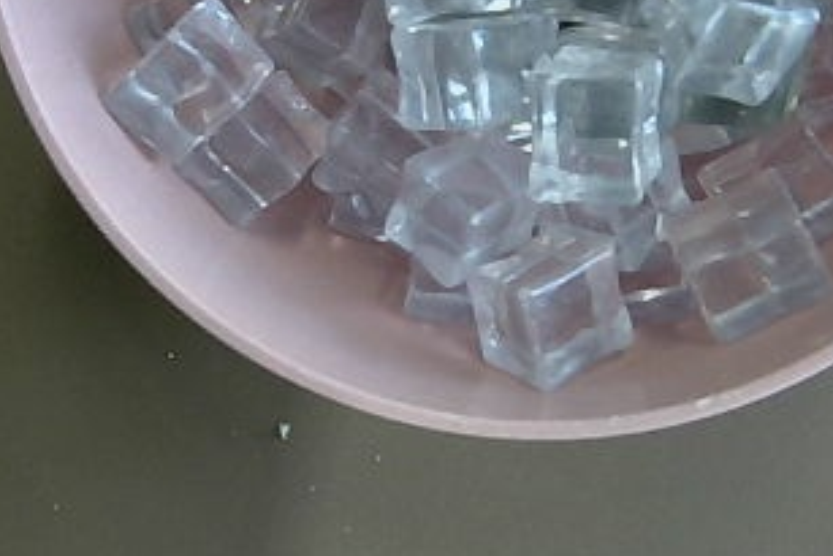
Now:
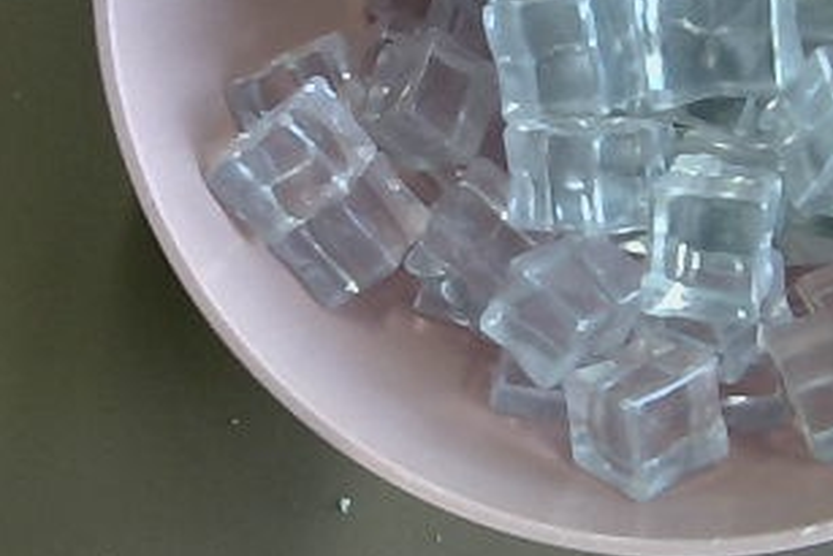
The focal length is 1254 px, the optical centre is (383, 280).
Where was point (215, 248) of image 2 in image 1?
[115, 167]
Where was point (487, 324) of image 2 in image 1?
[391, 230]
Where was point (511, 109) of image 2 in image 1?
[396, 12]
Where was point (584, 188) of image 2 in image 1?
[469, 82]
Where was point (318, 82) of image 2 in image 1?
[210, 0]
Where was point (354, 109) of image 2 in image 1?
[253, 29]
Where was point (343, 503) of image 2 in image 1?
[282, 429]
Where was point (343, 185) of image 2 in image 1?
[237, 99]
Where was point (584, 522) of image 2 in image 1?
[489, 411]
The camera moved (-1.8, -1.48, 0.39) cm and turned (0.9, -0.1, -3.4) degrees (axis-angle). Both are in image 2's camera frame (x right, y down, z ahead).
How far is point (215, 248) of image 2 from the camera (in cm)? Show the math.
Same point in image 1: (115, 167)
Lens distortion: small
Without the rotation = (115, 167) rotated by (-0.9, 0.1, 3.4) degrees = (124, 171)
Shift in x = 124 - 215 = -91 px
Pixels from centre = 124 - 383 = -259 px
Depth = (focal length * move right - pixels from centre * move ahead) / shift = (1254 * (-1.8) - (-259) * 0.39) / (-91) = (-2257.2 - (-101.01)) / (-91) = -2156.19 / (-91) = 23.7 cm
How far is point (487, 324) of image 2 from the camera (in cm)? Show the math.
Same point in image 1: (391, 230)
Lens distortion: small
Without the rotation = (391, 230) rotated by (-0.9, 0.1, 3.4) degrees = (396, 250)
Shift in x = 396 - 487 = -91 px
Pixels from centre = 396 - 383 = 13 px
Depth = (focal length * move right - pixels from centre * move ahead) / shift = (1254 * (-1.8) - 13 * 0.39) / (-91) = (-2257.2 - 5.07) / (-91) = -2262.27 / (-91) = 24.9 cm
